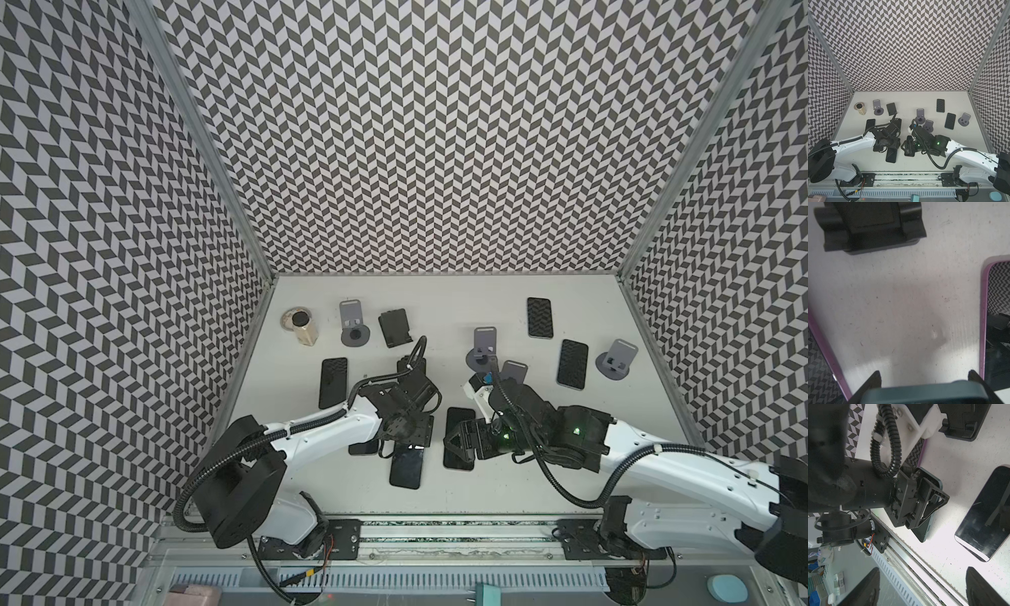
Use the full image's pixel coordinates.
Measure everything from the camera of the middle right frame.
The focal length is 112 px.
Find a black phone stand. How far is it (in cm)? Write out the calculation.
Position in the image: (869, 226)
Opposite edges: (821, 227), (924, 227)
Size in pixels = 924 − 821 = 103 px
True size ≈ 7.0 cm
Depth = focal length × true size / size in pixels = 112 × 7.0 / 103 = 7.6 cm
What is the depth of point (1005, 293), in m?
0.12
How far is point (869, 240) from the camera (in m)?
0.09
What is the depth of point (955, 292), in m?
0.12
